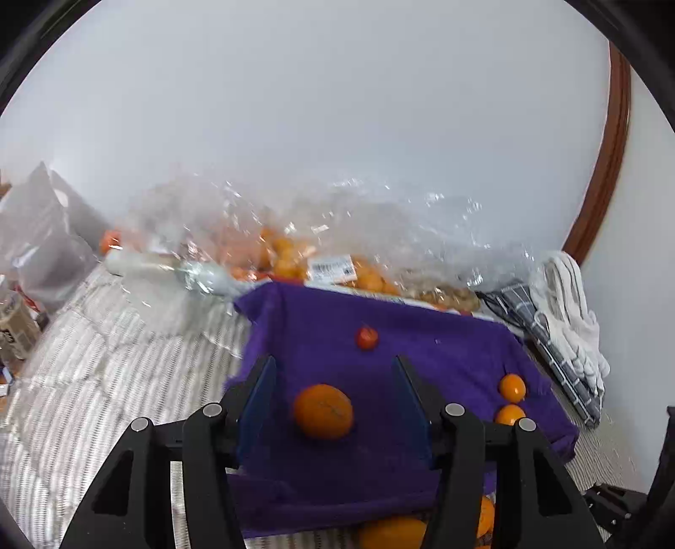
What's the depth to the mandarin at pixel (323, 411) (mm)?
approx. 154 millimeters
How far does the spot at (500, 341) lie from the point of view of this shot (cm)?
approx. 30.5 centimeters
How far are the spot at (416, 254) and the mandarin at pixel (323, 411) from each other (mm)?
approx. 273 millimeters
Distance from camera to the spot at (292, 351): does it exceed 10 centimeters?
yes
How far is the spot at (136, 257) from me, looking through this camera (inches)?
approx. 8.9 inches
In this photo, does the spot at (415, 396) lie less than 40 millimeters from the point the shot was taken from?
no
